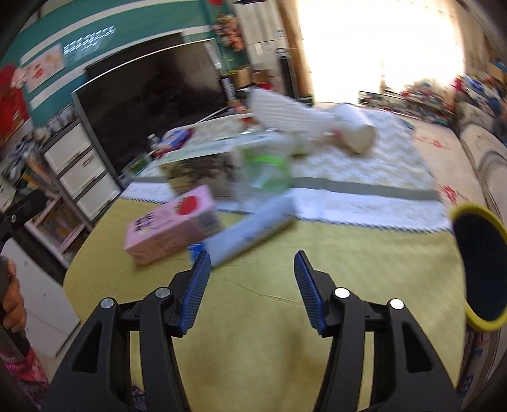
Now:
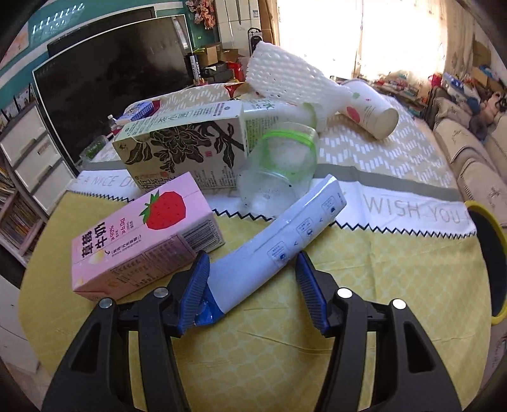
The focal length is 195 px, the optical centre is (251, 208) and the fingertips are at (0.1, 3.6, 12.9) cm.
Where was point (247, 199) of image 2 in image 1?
[238, 201]
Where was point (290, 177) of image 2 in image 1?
[267, 188]
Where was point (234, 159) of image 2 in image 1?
[233, 176]
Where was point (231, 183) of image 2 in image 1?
[233, 191]
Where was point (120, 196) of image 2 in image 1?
[162, 201]
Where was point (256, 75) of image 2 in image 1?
[257, 113]
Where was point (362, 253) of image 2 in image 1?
[313, 239]
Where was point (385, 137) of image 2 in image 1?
[367, 150]
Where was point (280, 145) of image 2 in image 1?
[262, 168]
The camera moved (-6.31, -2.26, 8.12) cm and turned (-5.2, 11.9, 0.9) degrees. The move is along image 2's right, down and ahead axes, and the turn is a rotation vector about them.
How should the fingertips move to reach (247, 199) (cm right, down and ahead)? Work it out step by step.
Same point in image 1: (238, 201)
Lens distortion: small
Without the rotation = (238, 201) rotated by (5.2, -11.9, -0.9) degrees = (196, 183)
Parallax in x = 196 - 247 = -51 px
Pixels from centre = 196 - 251 = -55 px
Depth = (focal length * move right - pixels from centre * move ahead) / parallax = (195 * (-6.31) - (-55) * 8.12) / (-51) = (-1230.45 - (-446.6)) / (-51) = -783.85 / (-51) = 15.4 cm
Right of the camera = (x - centre x) * depth / focal length = (247 - 251) * 15.4 / 195 = -0.3 cm
Down from the camera = (y - centre y) * depth / focal length = (199 - 208) * 15.4 / 195 = -0.7 cm
Offset = (right, down, depth) - fingertips = (-0.3, -0.7, 15.4) - (0.1, 3.6, 12.9) = (-0.4, -4.3, 2.5) cm
Would closing now pinch that exact spot? no
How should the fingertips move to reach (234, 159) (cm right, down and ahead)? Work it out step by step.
Same point in image 1: (233, 176)
Lens distortion: small
Without the rotation = (233, 176) rotated by (5.2, -11.9, -0.9) degrees = (189, 156)
Parallax in x = 189 - 234 = -45 px
Pixels from centre = 189 - 251 = -62 px
Depth = (focal length * move right - pixels from centre * move ahead) / parallax = (195 * (-6.31) - (-62) * 8.12) / (-45) = (-1230.45 - (-503.44)) / (-45) = -727.01 / (-45) = 16.2 cm
Right of the camera = (x - centre x) * depth / focal length = (234 - 251) * 16.2 / 195 = -1.4 cm
Down from the camera = (y - centre y) * depth / focal length = (159 - 208) * 16.2 / 195 = -4.1 cm
Offset = (right, down, depth) - fingertips = (-1.4, -4.1, 16.2) - (0.1, 3.6, 12.9) = (-1.5, -7.7, 3.3) cm
Would closing now pinch that exact spot? no
